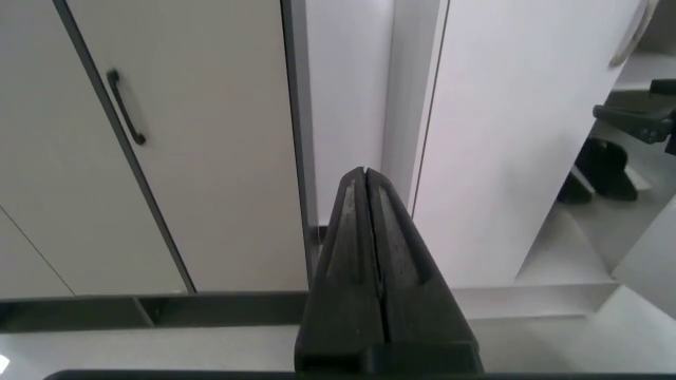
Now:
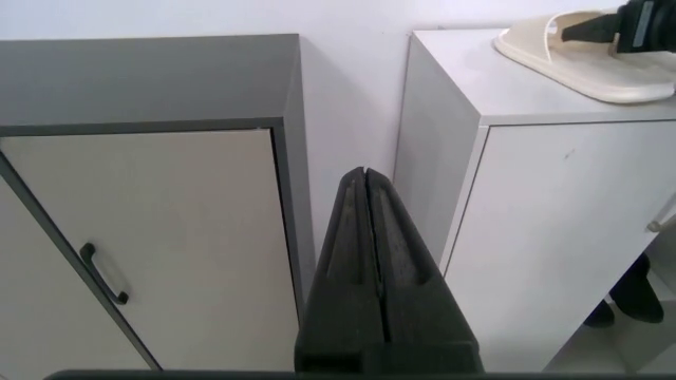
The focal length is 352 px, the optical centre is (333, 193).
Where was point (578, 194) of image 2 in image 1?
[542, 17]
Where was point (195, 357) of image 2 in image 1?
[204, 224]
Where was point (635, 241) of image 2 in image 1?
[598, 81]
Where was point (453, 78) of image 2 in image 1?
out of view
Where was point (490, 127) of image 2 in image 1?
out of view
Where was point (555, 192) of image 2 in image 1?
[521, 14]
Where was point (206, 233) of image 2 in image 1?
[217, 57]
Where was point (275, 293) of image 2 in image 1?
[277, 136]
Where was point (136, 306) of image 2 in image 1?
[152, 151]
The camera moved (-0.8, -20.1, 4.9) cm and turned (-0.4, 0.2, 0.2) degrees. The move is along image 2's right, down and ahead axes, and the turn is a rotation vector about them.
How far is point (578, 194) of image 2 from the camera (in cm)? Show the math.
Match in image 1: (542, 17)
Lens distortion: small
Corrected for the turn = (542, 17) rotated by (0.4, -0.2, -0.2) degrees = (540, 14)
Shift in y = 14 − 194 = -180 px
Pixels from centre = 14 − 193 = -179 px
Depth = (focal length × move down − pixels from centre × move ahead) / shift = (352 × (-20.1) − (-179) × 4.9) / (-180) = (-7075.2 − (-877.1)) / (-180) = -6198.1 / (-180) = 34.4 cm
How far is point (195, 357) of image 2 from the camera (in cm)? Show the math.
Match in image 1: (204, 224)
Lens distortion: small
Corrected for the turn = (204, 224) rotated by (0.4, -0.2, -0.2) degrees = (203, 222)
Shift in y = 222 − 357 = -135 px
Pixels from centre = 222 − 193 = 29 px
Depth = (focal length × move down − pixels from centre × move ahead) / shift = (352 × (-20.1) − 29 × 4.9) / (-135) = (-7075.2 − 142.1) / (-135) = -7217.3 / (-135) = 53.5 cm
